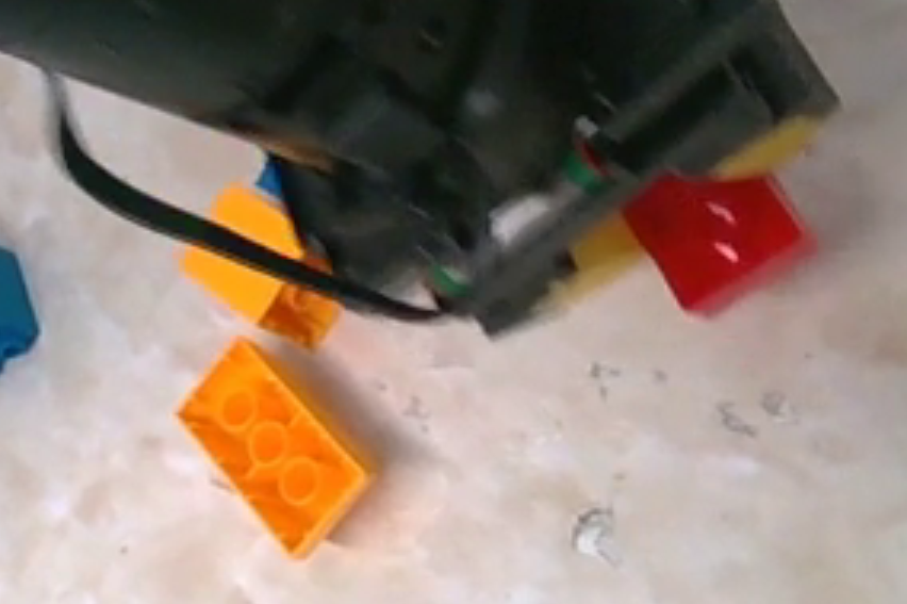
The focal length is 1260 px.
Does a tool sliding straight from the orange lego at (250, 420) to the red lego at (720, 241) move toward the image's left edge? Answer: No.
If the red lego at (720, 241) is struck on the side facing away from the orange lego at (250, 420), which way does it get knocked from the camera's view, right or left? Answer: Left.
